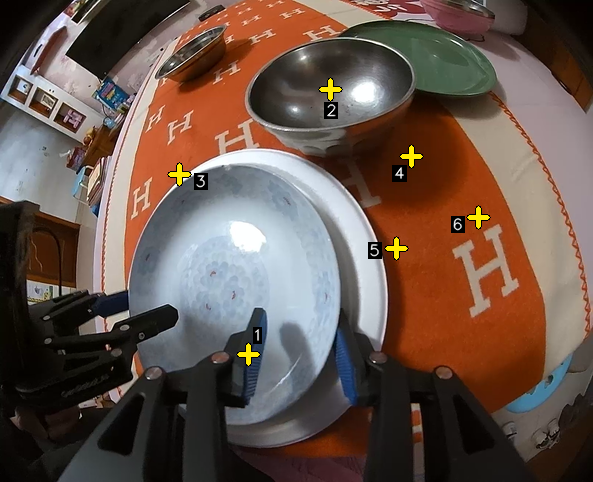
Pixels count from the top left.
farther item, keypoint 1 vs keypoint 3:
Keypoint 3
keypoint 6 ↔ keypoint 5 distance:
65 millimetres
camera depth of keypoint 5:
129 millimetres
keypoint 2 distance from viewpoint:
133 millimetres
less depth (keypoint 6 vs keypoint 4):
Keypoint 6
